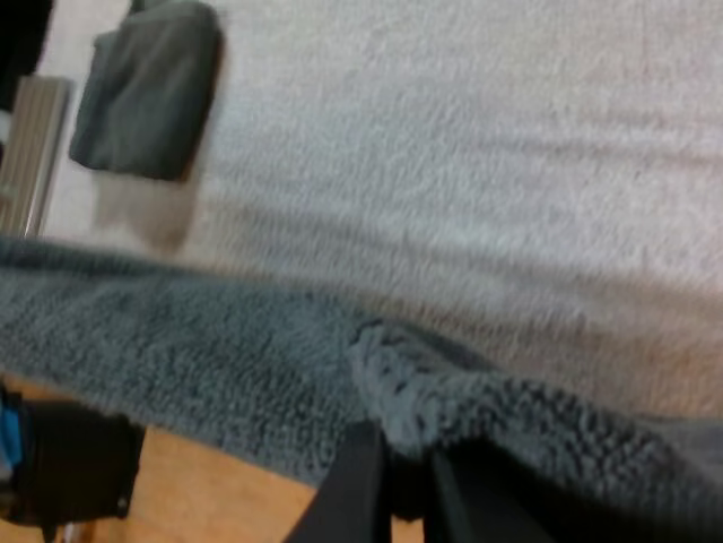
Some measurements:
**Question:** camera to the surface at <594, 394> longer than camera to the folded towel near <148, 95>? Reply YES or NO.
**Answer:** NO

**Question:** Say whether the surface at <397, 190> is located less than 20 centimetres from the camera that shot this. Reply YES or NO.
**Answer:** NO

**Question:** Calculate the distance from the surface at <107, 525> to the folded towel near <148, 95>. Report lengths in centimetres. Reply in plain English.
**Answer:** Around 34.8 centimetres.

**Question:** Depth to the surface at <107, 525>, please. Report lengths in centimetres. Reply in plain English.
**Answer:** Depth: 55.3 centimetres.

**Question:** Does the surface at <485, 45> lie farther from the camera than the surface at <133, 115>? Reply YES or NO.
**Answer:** NO

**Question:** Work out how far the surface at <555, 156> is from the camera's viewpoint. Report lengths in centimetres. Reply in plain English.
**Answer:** The surface at <555, 156> sits about 38.7 centimetres away.

